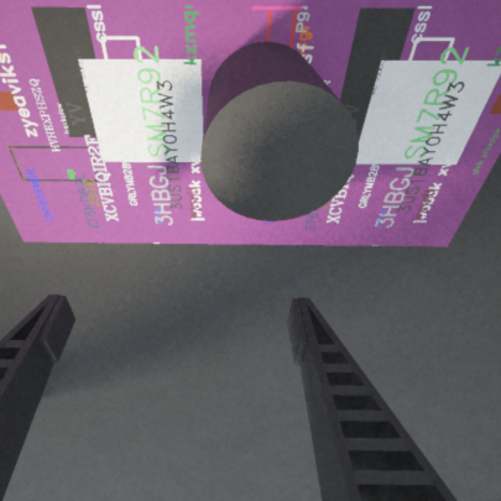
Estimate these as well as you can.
Find the left/right offset of the spot at pixel (441, 102) relative to the tips of the gripper. Use centimeters.
Right by 10.6 centimeters
If the hand keeps moving straight where it points, how far until the fingertips are level with the cylinder, in centimeters?
Roughly 1.3 centimeters
Lateral offset, tool tip to the cylinder, in centimeters?
Right by 2.9 centimeters
If the end effector travels 4 centimeters straight along where it's pointed, does it stop short of the spot at pixel (441, 102)?
Yes
Depth of the spot at pixel (191, 436) from the viewer, in centimeters?
Roughly 42.0 centimeters
